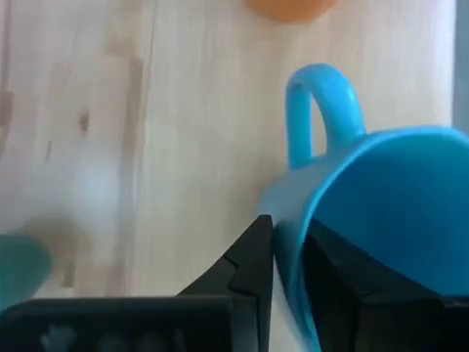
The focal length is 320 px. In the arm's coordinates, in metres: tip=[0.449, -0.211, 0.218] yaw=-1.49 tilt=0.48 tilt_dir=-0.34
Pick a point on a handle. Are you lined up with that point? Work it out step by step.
Handle: at (318, 79)
Spot straight below the gripper: (228, 207)
Offset right in the image ≈ 0.005 m
Offset up in the image ≈ 0.049 m
Image right, in the arm's axes = (cos(yaw), sin(yaw)) = (cos(-1.49), sin(-1.49)) = (0.081, -0.997)
Image up, in the arm's axes = (-sin(yaw), cos(yaw)) = (0.997, 0.081)
Move = offset right × image right + offset up × image up = 0.005 × (0.081, -0.997) + 0.049 × (0.997, 0.081) = (0.049, -0.001) m
Target = tip + move = (0.449, -0.211) + (0.049, -0.001) = (0.498, -0.212) m
Length of the move = √(0.049² + (-0.001)²) = 0.049 m
Lined up (within 0.02 m)? 0.049 ≥ 0.02, so no
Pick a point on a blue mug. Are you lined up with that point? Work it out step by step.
Blue mug: at (408, 189)
Spot straight below the gripper: (228, 207)
Offset right in the image ≈ 0.061 m
Offset up in the image ≈ 0.014 m
Image right, in the arm's axes = (cos(yaw), sin(yaw)) = (cos(-1.49), sin(-1.49)) = (0.081, -0.997)
Image up, in the arm's axes = (-sin(yaw), cos(yaw)) = (0.997, 0.081)
Move = offset right × image right + offset up × image up = 0.061 × (0.081, -0.997) + 0.014 × (0.997, 0.081) = (0.019, -0.060) m
Target = tip + move = (0.449, -0.211) + (0.019, -0.060) = (0.468, -0.271) m
Length of the move = √(0.019² + (-0.060)²) = 0.063 m
Lined up (within 0.02 m)? 0.063 ≥ 0.02, so no
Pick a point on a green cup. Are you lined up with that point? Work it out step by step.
Green cup: at (1, 262)
Spot straight below the gripper: (228, 207)
Offset right in the image ≈ -0.158 m
Offset up in the image ≈ -0.034 m
Image right, in the arm's axes = (cos(yaw), sin(yaw)) = (cos(-1.49), sin(-1.49)) = (0.081, -0.997)
Image up, in the arm's axes = (-sin(yaw), cos(yaw)) = (0.997, 0.081)
Move = offset right × image right + offset up × image up = -0.158 × (0.081, -0.997) + (-0.034) × (0.997, 0.081) = (-0.047, 0.155) m
Target = tip + move = (0.449, -0.211) + (-0.047, 0.155) = (0.402, -0.056) m
Length of the move = √((-0.047)² + 0.155²) = 0.162 m
Lined up (within 0.02 m)? 0.162 ≥ 0.02, so no
